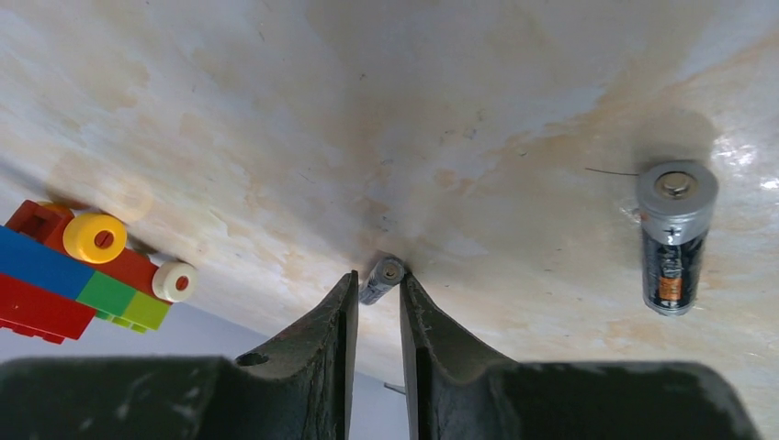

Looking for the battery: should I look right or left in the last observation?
right

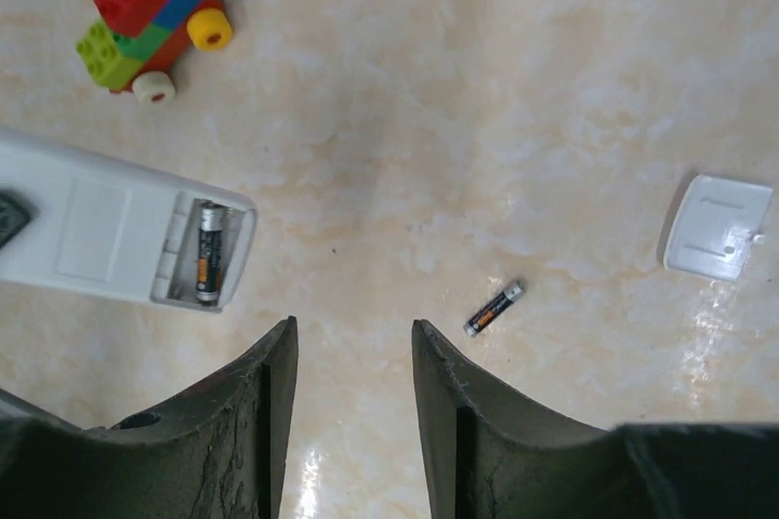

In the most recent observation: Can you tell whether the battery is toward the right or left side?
right

